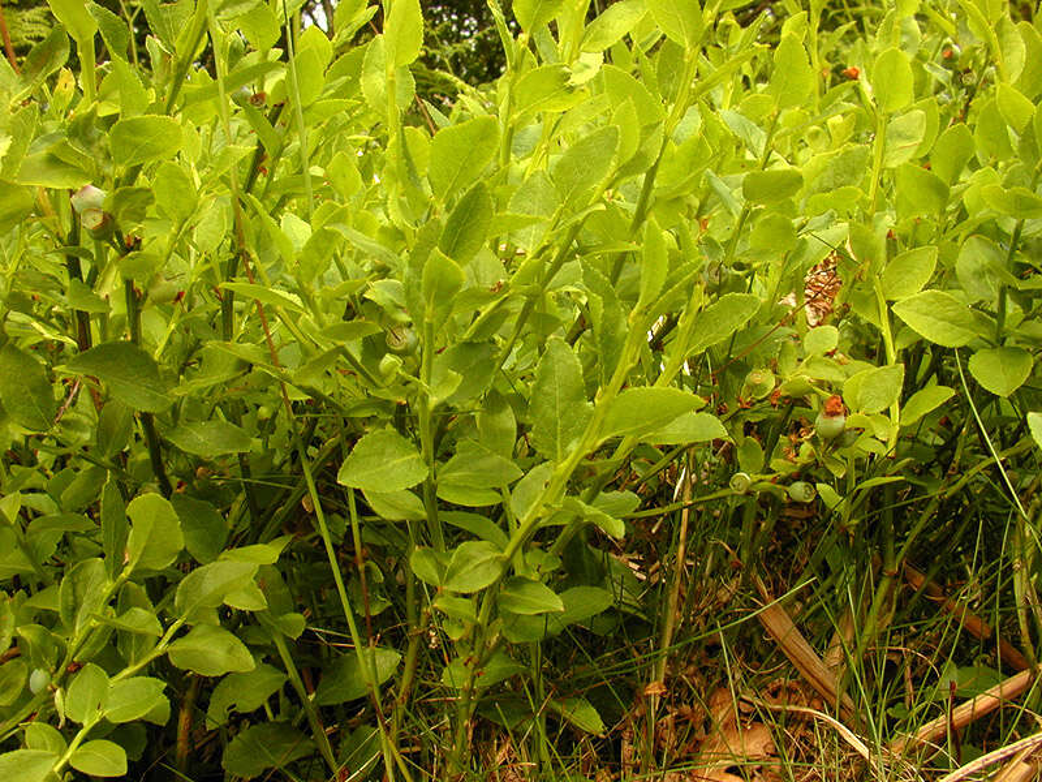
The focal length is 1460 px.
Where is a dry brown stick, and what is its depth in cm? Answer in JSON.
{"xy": [800, 651], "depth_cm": 38.6}
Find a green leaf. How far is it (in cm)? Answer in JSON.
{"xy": [558, 402], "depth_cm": 31.4}
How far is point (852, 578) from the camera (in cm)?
38.9
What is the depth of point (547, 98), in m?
0.334
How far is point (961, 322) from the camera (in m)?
0.370
